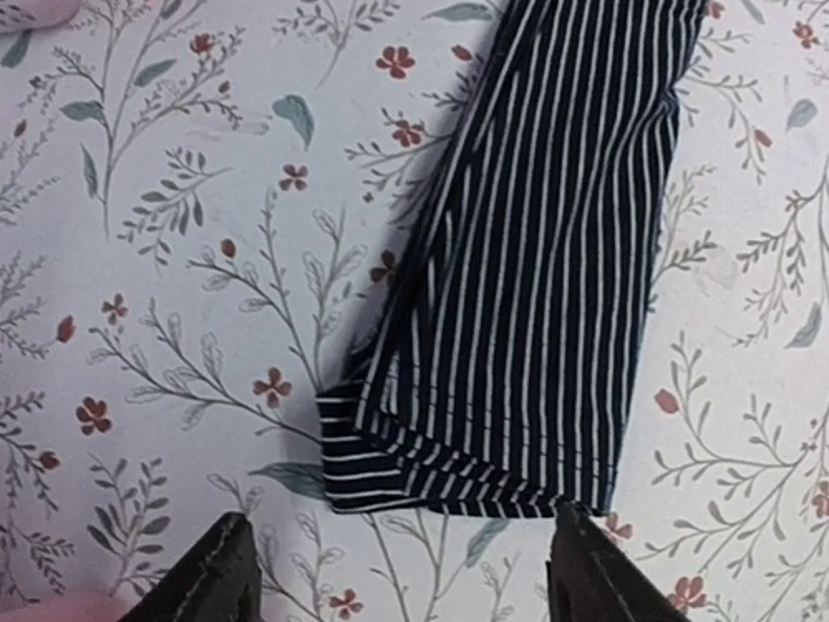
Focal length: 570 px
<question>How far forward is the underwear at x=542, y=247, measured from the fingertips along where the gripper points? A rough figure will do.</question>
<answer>roughly 11 cm</answer>
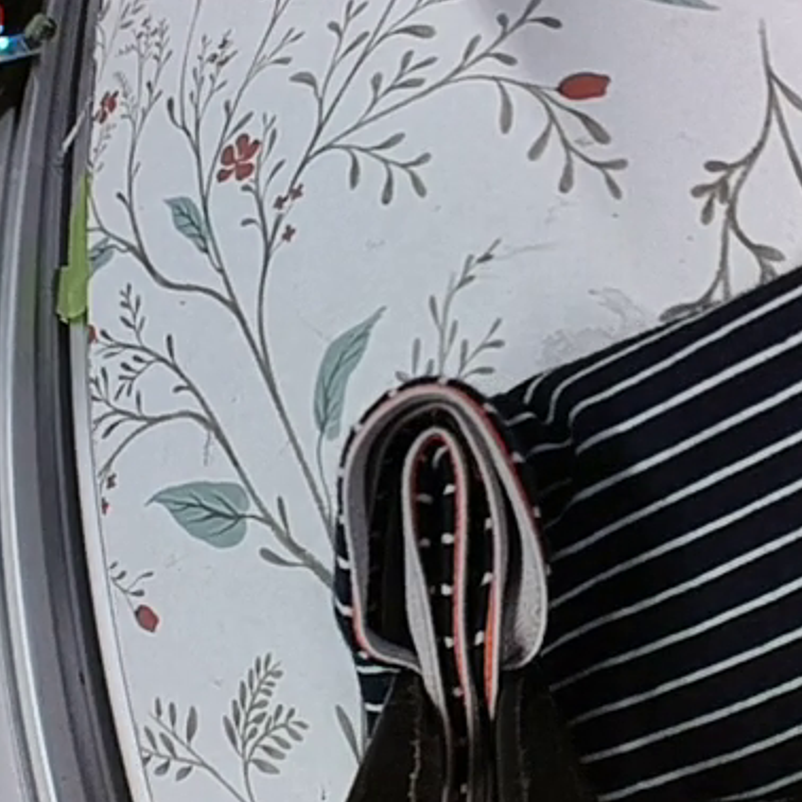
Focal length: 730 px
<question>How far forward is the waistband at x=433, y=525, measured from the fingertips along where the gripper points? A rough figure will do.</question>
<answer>roughly 1 cm</answer>
